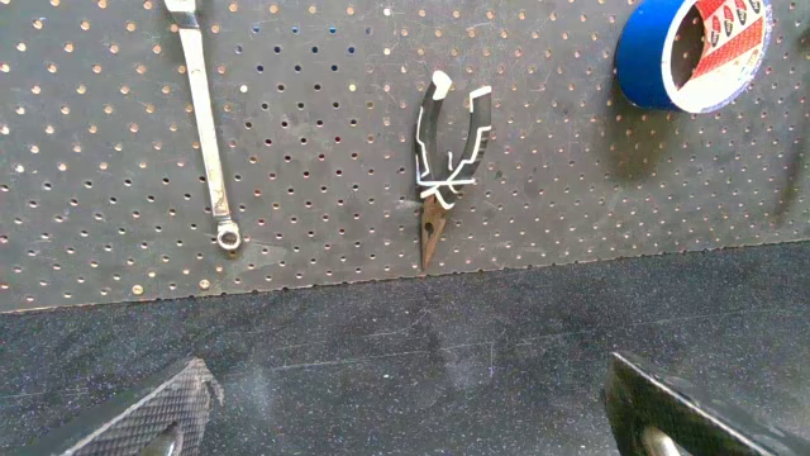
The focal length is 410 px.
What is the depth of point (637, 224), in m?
0.404
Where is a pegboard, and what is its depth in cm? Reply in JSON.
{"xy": [614, 181], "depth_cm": 37.9}
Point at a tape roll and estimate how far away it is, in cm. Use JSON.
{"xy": [735, 18], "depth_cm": 30.6}
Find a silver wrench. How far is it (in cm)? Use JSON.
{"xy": [209, 146], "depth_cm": 29.7}
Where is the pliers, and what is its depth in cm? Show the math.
Pixel: (446, 172)
Endpoints: (416, 165), (472, 182)
Size in the image = sqrt((472 - 416)^2 + (182 - 165)^2) = 59 px
Physical size ≈ 4.7 cm
Distance = focal length * physical size / size in the image = 410 * 4.7 / 59 = 32.7 cm
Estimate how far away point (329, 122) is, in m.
0.311
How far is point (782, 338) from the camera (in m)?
0.329
